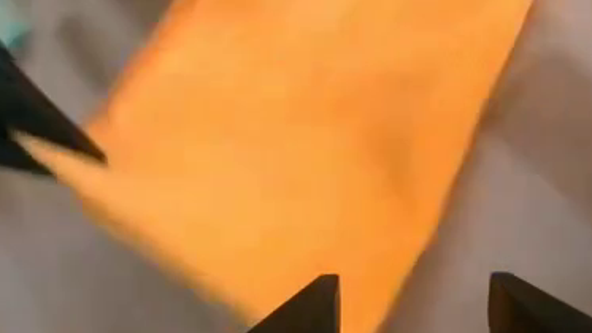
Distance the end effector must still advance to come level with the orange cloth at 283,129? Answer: 12.1 cm.
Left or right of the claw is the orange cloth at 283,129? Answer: Left.
